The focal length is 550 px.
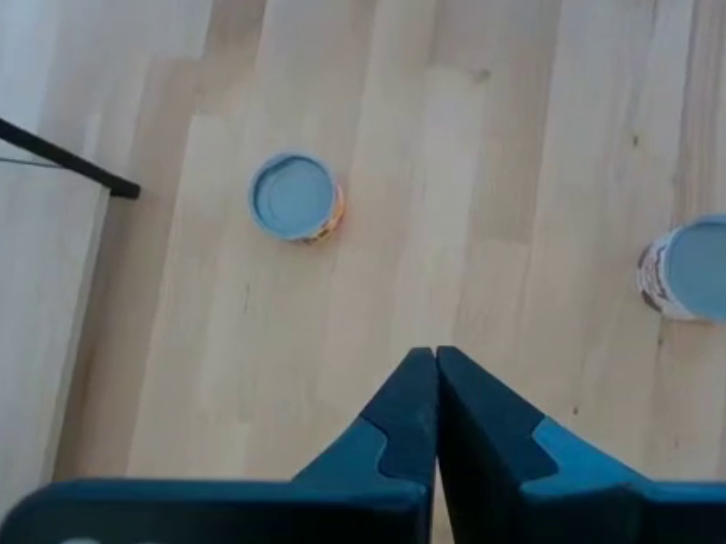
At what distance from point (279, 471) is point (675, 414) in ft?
0.938

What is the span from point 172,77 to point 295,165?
0.151 metres

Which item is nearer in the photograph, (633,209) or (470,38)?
(633,209)

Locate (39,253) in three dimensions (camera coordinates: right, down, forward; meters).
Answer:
(-0.242, -0.014, 0.415)

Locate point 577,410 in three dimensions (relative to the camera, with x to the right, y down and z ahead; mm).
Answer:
(151, 98, 380)

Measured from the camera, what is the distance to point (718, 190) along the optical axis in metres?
0.380

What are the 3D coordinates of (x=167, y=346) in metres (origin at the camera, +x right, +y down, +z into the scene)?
(-0.155, 0.059, 0.437)

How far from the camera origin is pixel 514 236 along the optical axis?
0.400 metres

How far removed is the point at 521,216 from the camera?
1.316 feet

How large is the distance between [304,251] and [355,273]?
4.4 cm

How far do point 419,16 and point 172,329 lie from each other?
31.5 centimetres

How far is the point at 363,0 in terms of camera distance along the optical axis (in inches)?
17.36

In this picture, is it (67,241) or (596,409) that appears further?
(67,241)

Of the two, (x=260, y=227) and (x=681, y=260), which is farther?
(x=260, y=227)

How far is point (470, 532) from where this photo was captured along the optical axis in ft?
0.250

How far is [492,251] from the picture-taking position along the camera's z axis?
1.318 feet

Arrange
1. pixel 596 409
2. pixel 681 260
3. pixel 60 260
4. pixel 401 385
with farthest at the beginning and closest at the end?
pixel 60 260
pixel 596 409
pixel 681 260
pixel 401 385

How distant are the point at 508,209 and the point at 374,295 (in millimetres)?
118

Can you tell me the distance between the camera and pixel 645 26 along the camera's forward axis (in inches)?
15.80

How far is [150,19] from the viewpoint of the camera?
472 mm

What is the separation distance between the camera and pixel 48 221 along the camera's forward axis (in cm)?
41.7

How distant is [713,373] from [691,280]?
87 millimetres

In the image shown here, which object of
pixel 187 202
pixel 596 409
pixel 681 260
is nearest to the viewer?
pixel 681 260
